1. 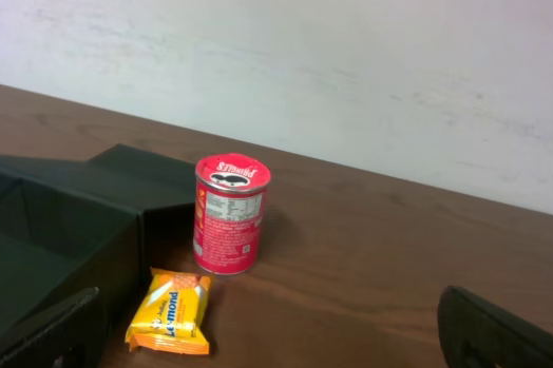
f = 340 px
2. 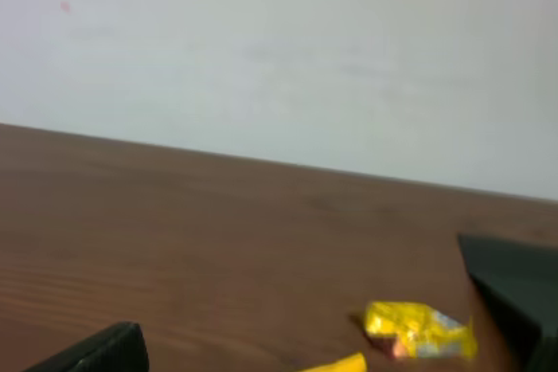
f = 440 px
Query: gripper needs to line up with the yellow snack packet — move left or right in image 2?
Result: Right
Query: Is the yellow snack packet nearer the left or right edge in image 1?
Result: Left
